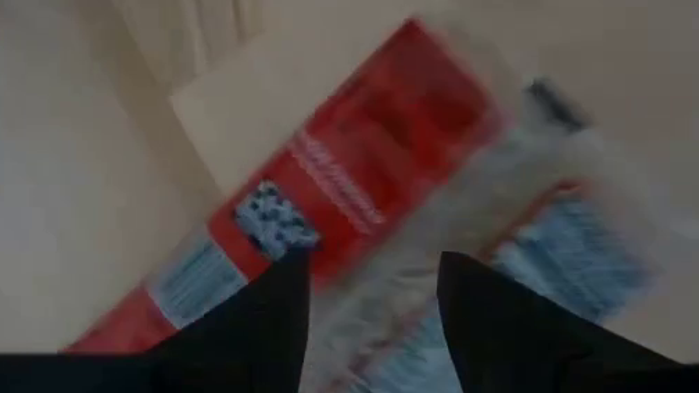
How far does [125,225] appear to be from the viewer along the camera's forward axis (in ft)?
0.505

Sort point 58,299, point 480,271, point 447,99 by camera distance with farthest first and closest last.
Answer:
point 58,299
point 447,99
point 480,271

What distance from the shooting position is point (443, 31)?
13.7 centimetres

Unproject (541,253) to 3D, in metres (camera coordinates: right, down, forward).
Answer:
(0.053, 0.016, 0.125)

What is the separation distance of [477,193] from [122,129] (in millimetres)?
119

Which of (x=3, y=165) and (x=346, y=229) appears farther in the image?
(x=3, y=165)

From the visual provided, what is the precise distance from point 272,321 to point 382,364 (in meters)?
0.071

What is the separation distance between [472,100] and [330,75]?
0.148 ft

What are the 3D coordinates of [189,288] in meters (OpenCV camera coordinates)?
(-0.049, 0.028, 0.135)

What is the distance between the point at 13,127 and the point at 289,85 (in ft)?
0.340

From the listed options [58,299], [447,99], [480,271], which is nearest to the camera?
[480,271]

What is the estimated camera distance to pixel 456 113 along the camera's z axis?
12.5cm

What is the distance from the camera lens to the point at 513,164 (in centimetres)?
12.4

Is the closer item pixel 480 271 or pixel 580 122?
pixel 480 271

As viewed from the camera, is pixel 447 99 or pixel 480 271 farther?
pixel 447 99

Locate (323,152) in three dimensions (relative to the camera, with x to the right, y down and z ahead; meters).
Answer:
(-0.007, -0.013, 0.128)

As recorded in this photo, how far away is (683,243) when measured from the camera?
0.430 ft

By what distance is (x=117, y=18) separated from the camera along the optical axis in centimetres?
15.1

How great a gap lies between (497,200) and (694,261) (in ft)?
0.203

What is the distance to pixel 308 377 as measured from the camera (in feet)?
0.438

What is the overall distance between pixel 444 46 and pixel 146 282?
11.8 cm

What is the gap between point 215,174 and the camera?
5.86 inches

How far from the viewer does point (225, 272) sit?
0.133 meters
